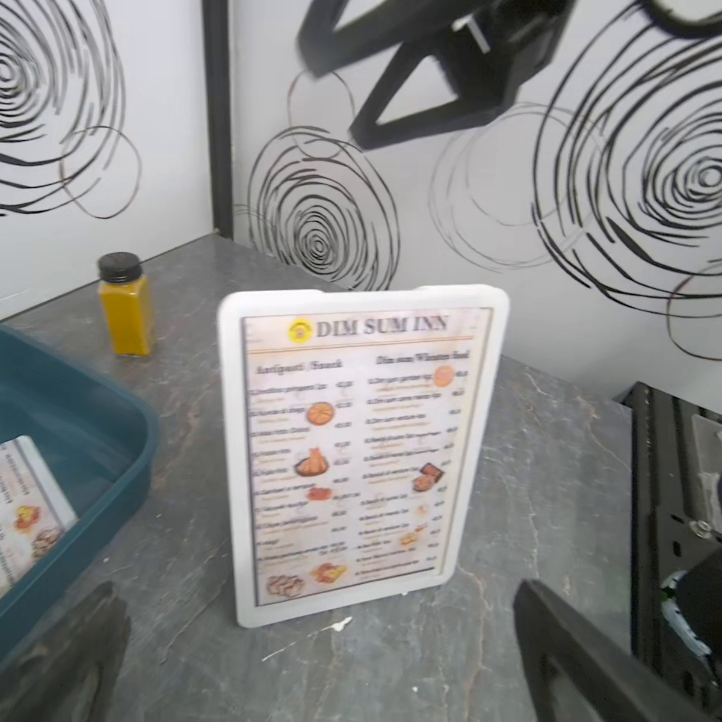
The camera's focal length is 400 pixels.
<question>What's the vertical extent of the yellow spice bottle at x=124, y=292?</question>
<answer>10.8 cm</answer>
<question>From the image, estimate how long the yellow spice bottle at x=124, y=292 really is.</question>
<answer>11.0 cm</answer>
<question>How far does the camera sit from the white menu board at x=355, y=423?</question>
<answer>23.9 cm</answer>
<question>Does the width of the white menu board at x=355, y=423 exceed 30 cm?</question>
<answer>nope</answer>
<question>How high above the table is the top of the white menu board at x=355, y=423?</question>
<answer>20.9 cm</answer>
